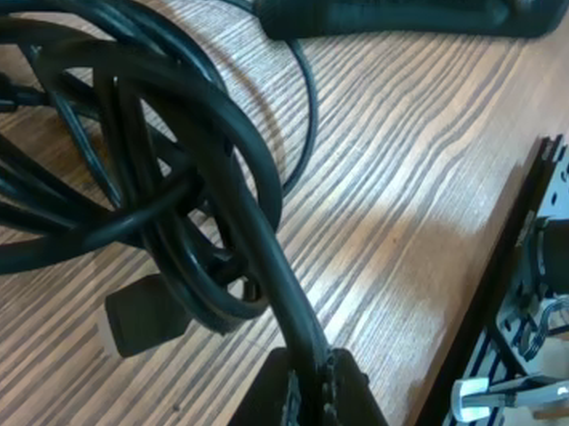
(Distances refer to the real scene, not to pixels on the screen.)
Prompt: What's the as-the-crow-flies distance from pixel x=63, y=369 to pixel x=321, y=82? Tell me briefly.
Response: 0.206 meters or so.

Prompt: At what distance from the camera does pixel x=63, y=369 appear? Tell me briefly.
Response: Roughly 0.210 meters from the viewpoint.

Prompt: In the actual world, pixel x=475, y=36 is how far from pixel x=68, y=396? Tell me briefly.
Response: About 0.194 meters apart.

Prompt: What is the Euclidean distance between pixel x=329, y=159 and pixel x=478, y=96? Tell me briefly.
Response: The distance is about 0.192 meters.

Prompt: How far does pixel x=68, y=396 lie from the point of view of this shot? Tell me briefly.
Response: Approximately 0.210 meters.

Prompt: What's the z-distance of pixel x=475, y=36 from the camera? Tell me briefly.
Response: That's 0.128 meters.

Prompt: I want to know how far pixel x=321, y=82 is from the camera. Tell me briefly.
Response: 0.313 meters, roughly.

